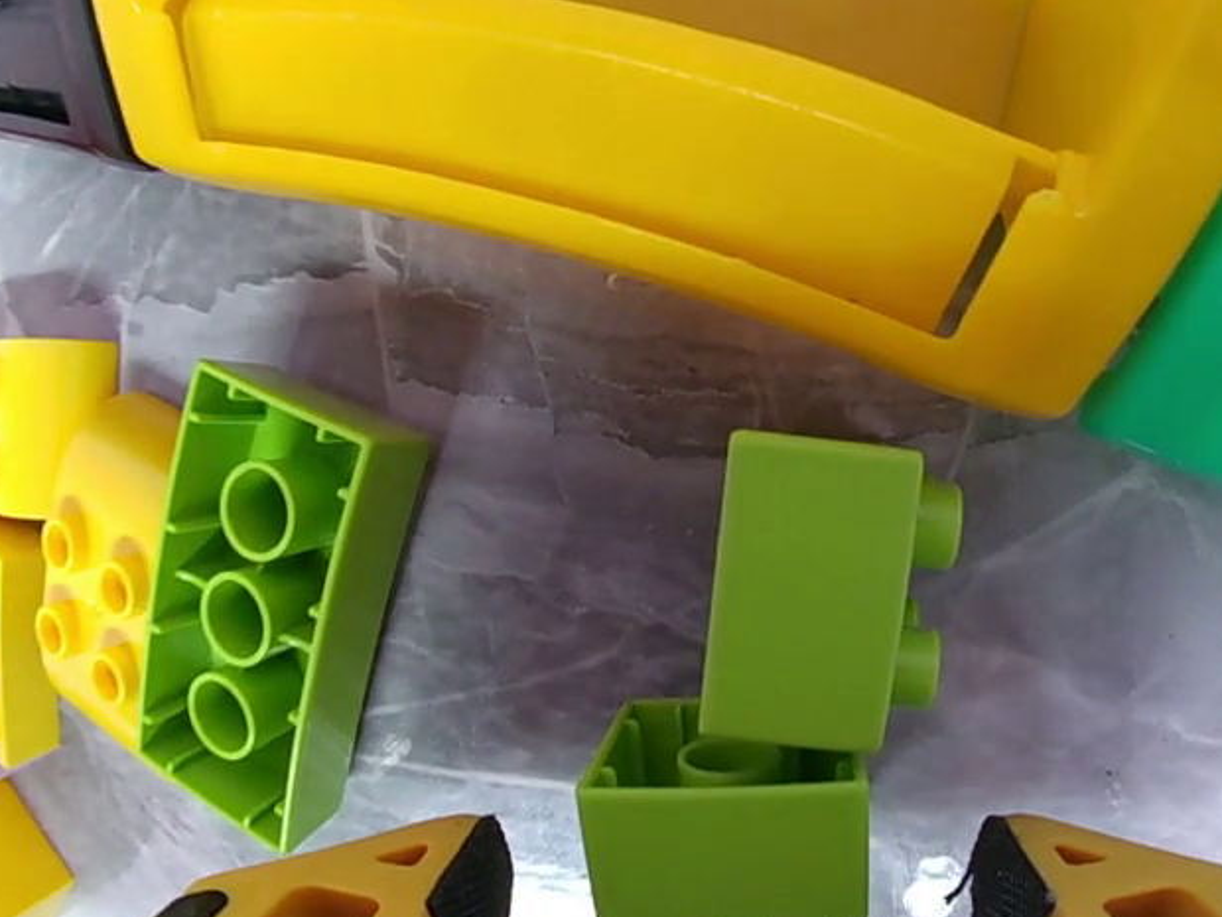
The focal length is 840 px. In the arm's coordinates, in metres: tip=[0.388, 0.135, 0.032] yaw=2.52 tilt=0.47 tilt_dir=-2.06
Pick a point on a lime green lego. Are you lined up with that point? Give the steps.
Lime green lego: at (292, 486)
Where the gripper would land: (750, 860)
Offset right in the picture ≈ -0.057 m
Offset up in the picture ≈ 0.044 m
Picture right, in the arm's axes = (cos(yaw), sin(yaw)) = (cos(2.52), sin(2.52)) = (-0.813, 0.582)
Picture up, in the arm's axes = (-sin(yaw), cos(yaw)) = (-0.582, -0.813)
Move = offset right * picture right + offset up * picture up = -0.057 * (-0.813, 0.582) + 0.044 * (-0.582, -0.813) = (0.021, -0.069) m
New position = tip + move = (0.388, 0.135) + (0.021, -0.069) = (0.409, 0.066) m
Distance to move = sqrt(0.021^2 + (-0.069)^2) = 0.072 m
Lined up (within 0.02 m)? 0.072 >= 0.02, so no
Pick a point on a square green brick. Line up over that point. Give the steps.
Square green brick: at (818, 643)
Where the gripper would land: (750, 860)
Offset right in the picture ≈ 0.008 m
Offset up in the picture ≈ 0.029 m
Picture right, in the arm's axes = (cos(yaw), sin(yaw)) = (cos(2.52), sin(2.52)) = (-0.813, 0.582)
Picture up, in the arm's axes = (-sin(yaw), cos(yaw)) = (-0.582, -0.813)
Move = offset right * picture right + offset up * picture up = 0.008 * (-0.813, 0.582) + 0.029 * (-0.582, -0.813) = (-0.023, -0.019) m
New position = tip + move = (0.388, 0.135) + (-0.023, -0.019) = (0.365, 0.116) m
Distance to move = sqrt((-0.023)^2 + (-0.019)^2) = 0.030 m
Lined up before moving (within 0.02 m)? 0.030 >= 0.02, so no
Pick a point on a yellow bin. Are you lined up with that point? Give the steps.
Yellow bin: at (911, 101)
Where the gripper would land: (750, 860)
Offset right in the picture ≈ 0.015 m
Offset up in the picture ≈ 0.077 m
Picture right, in the arm's axes = (cos(yaw), sin(yaw)) = (cos(2.52), sin(2.52)) = (-0.813, 0.582)
Picture up, in the arm's axes = (-sin(yaw), cos(yaw)) = (-0.582, -0.813)
Move = offset right * picture right + offset up * picture up = 0.015 * (-0.813, 0.582) + 0.077 * (-0.582, -0.813) = (-0.057, -0.054) m
New position = tip + move = (0.388, 0.135) + (-0.057, -0.054) = (0.331, 0.081) m
Distance to move = sqrt((-0.057)^2 + (-0.054)^2) = 0.079 m
Lined up (within 0.02 m)? 0.079 >= 0.02, so no
